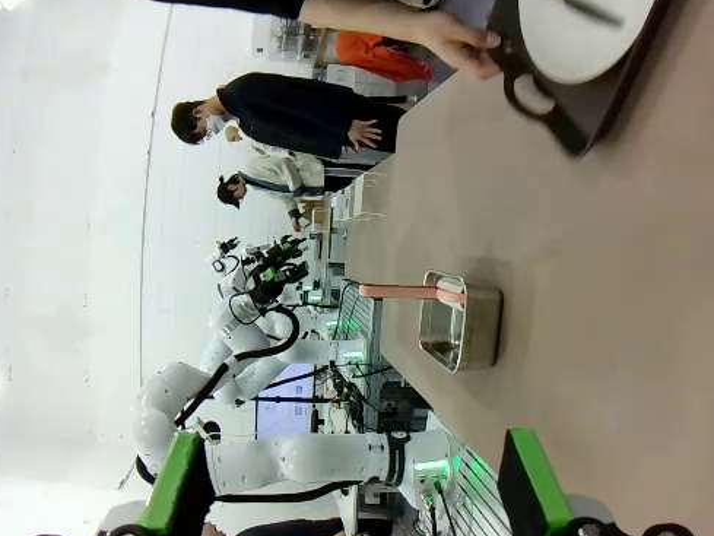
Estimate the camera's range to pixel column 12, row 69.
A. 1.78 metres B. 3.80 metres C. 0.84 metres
B
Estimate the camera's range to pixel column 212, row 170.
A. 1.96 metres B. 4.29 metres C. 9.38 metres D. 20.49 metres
B
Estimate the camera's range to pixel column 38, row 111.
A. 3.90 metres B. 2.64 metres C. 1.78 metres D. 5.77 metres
A
